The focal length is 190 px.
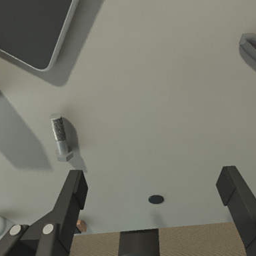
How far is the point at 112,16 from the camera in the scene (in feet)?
0.399

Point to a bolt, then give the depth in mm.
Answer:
[60, 138], 180 mm

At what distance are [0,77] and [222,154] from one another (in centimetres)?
22.1

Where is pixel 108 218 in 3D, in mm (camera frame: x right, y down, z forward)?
(-32, 149, 308)

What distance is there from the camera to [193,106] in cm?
16.1

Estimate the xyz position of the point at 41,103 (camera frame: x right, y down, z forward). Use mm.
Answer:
(-76, -22, 170)

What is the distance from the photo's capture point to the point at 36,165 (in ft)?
0.749

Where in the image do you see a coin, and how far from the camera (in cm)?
[156,199], 25.9 cm

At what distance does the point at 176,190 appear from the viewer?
0.805 feet

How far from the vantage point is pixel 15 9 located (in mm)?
117

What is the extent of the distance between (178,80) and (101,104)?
0.069 meters

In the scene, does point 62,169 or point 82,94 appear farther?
point 62,169

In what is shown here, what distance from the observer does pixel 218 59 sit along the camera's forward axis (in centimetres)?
13.3

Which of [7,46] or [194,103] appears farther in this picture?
[194,103]

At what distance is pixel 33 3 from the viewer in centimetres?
11.4

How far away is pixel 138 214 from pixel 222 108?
0.216m

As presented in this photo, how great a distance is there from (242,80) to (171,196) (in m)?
0.180

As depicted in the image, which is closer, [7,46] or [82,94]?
[7,46]

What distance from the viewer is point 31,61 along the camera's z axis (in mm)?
137
